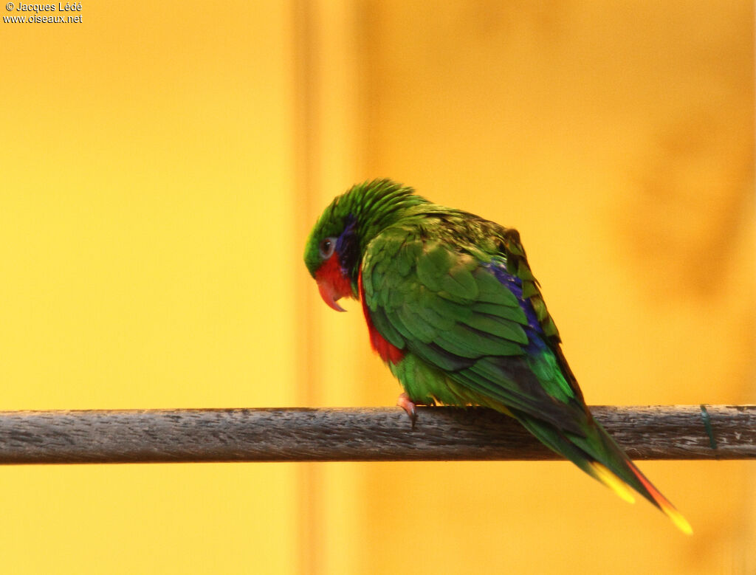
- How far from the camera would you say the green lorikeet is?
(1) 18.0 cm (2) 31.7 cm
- (2)
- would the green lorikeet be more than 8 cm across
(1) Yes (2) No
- (2)
